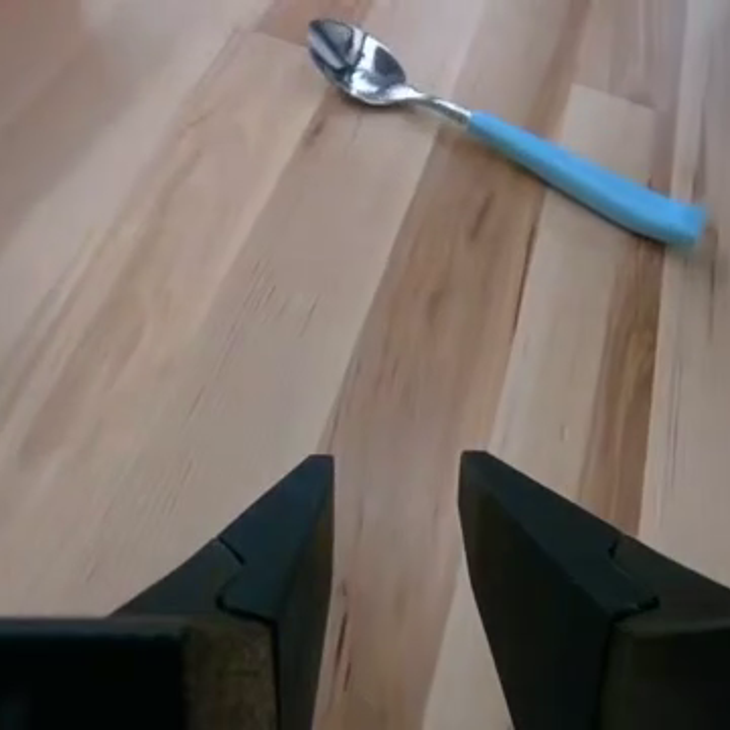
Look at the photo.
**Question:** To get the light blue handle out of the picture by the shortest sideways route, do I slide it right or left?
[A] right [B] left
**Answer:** A

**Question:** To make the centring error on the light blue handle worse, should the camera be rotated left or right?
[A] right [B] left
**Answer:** B

